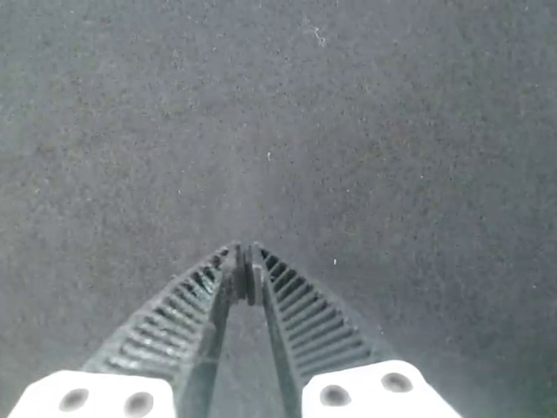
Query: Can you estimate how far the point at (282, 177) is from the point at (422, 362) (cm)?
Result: 8.6 cm
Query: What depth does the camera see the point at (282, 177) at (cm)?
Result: 15.3 cm
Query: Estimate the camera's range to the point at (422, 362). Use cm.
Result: 14.5 cm
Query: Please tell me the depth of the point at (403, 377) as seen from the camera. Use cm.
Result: 7.8 cm
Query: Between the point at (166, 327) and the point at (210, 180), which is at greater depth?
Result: the point at (210, 180)
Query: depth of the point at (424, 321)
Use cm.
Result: 14.6 cm
